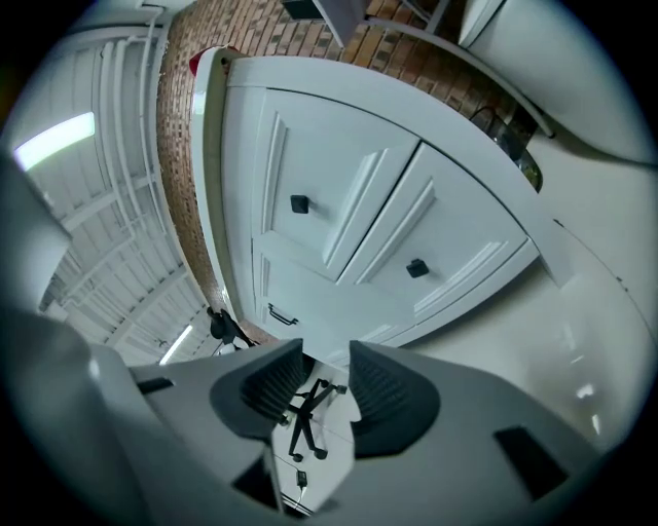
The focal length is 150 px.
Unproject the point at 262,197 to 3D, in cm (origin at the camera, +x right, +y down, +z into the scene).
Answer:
(-11.9, -11.4, 25.1)

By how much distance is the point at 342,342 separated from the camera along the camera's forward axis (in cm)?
52.6

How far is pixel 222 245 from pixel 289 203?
0.260 m

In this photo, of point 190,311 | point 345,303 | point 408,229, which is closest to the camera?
point 408,229

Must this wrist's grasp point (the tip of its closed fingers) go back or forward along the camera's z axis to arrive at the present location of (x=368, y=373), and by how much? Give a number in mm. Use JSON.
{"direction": "back", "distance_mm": 25}

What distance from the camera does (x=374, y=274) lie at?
0.938 feet

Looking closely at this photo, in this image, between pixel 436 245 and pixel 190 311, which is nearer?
pixel 436 245

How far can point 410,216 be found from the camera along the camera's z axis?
196mm

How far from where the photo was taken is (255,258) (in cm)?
37.7

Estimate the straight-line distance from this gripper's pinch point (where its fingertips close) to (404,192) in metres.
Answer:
0.191

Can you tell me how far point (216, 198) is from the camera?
27.9 cm

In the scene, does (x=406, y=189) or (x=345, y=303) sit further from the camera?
(x=345, y=303)

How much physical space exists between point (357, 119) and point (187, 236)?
203.6 cm

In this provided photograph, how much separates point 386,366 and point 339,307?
12.80 inches

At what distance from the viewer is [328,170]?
0.195 meters

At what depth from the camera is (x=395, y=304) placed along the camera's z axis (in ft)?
1.049

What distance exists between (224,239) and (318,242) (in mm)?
275

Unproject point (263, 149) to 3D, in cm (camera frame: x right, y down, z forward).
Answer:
(-10.1, -17.1, 19.5)

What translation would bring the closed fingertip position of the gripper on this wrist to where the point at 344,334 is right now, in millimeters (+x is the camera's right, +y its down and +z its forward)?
(55, 182, 372)

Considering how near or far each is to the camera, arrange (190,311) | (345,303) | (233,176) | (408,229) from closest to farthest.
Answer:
(408,229)
(233,176)
(345,303)
(190,311)

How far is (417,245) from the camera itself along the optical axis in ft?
0.737

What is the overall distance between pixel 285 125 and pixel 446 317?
466 mm

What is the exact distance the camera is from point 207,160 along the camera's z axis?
0.209 meters

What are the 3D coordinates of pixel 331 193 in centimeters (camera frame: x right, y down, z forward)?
(0.2, -10.0, 21.6)

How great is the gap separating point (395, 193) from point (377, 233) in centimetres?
6.5

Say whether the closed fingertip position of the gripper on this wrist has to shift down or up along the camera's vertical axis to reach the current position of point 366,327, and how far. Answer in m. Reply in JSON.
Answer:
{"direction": "down", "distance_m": 0.130}
